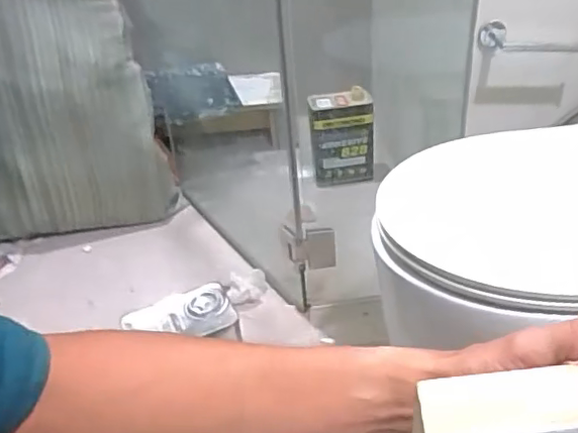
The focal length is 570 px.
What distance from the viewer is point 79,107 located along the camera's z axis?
1449 mm

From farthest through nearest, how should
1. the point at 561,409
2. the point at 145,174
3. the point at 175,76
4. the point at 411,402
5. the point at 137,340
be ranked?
1. the point at 175,76
2. the point at 145,174
3. the point at 137,340
4. the point at 411,402
5. the point at 561,409

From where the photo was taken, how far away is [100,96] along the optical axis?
1.445m

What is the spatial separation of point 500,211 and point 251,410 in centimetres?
57.6

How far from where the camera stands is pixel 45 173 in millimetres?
1503

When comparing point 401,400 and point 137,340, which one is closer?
point 401,400

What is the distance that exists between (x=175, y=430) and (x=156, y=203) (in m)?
1.290

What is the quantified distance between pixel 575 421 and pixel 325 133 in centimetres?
134.0

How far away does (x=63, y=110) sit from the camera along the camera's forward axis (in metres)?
1.446

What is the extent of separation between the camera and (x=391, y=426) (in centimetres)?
33.5

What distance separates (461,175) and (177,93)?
1230 mm

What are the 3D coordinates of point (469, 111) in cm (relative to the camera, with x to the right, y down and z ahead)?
(32.2, -18.7, 97.5)

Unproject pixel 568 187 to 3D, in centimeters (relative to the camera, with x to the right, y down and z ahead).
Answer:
(41.5, -4.3, 79.9)

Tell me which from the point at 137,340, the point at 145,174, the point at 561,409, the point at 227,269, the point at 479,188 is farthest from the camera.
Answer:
the point at 145,174

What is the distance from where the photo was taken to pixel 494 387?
266 millimetres

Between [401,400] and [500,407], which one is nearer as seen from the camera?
[500,407]

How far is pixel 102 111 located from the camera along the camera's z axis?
1.459 m

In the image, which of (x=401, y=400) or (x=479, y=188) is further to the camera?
(x=479, y=188)

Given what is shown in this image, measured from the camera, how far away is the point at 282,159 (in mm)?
1825

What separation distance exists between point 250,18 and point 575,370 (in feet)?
5.766

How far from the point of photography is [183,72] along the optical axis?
6.039 ft

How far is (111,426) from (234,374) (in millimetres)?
75

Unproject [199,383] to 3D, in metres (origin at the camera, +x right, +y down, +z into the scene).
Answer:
(-0.051, 0.099, 0.358)
